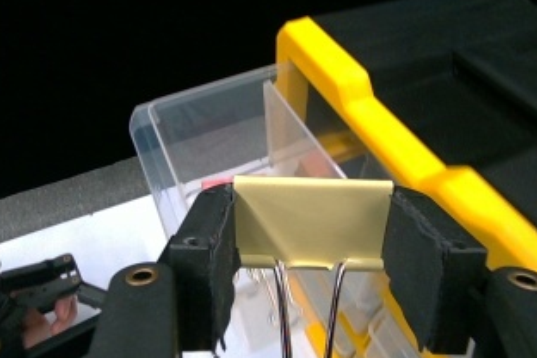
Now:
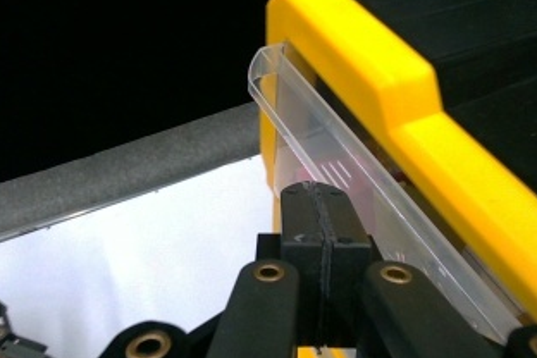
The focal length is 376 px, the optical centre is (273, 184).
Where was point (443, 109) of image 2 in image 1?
[373, 94]
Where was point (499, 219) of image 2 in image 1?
[395, 147]
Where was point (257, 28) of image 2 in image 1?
[263, 48]
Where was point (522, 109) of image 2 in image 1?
[419, 96]
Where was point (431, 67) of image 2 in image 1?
[366, 73]
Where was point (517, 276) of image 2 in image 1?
[401, 173]
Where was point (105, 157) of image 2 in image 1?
[120, 167]
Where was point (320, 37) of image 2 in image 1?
[307, 56]
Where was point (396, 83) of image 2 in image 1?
[347, 81]
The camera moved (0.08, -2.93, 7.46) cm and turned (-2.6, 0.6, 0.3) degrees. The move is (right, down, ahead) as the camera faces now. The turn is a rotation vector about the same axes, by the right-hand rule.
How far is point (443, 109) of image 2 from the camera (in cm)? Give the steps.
In image 1: (373, 94)
Lens distortion: small
Corrected for the turn = (373, 94) rotated by (2.6, -0.6, -0.3) degrees = (369, 76)
Shift in x = 369 - 443 = -74 px
Pixels from centre = 369 - 273 = 96 px
Depth = (focal length · move right - pixels from centre · move ahead) / shift = (376 · 0.08 - 96 · 7.46) / (-74) = (30.08 - 716.16) / (-74) = -686.08 / (-74) = 9.3 cm
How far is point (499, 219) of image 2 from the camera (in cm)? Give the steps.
In image 1: (395, 147)
Lens distortion: small
Corrected for the turn = (395, 147) rotated by (2.6, -0.6, -0.3) degrees = (391, 129)
Shift in x = 391 - 499 = -108 px
Pixels from centre = 391 - 273 = 118 px
Depth = (focal length · move right - pixels from centre · move ahead) / shift = (376 · 0.08 - 118 · 7.46) / (-108) = (30.08 - 880.28) / (-108) = -850.2 / (-108) = 7.9 cm
